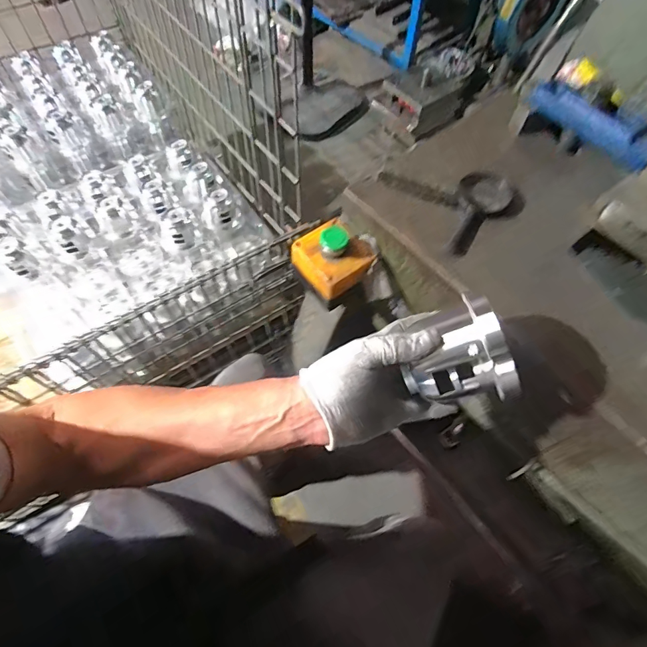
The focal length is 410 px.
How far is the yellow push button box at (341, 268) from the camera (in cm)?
49.9
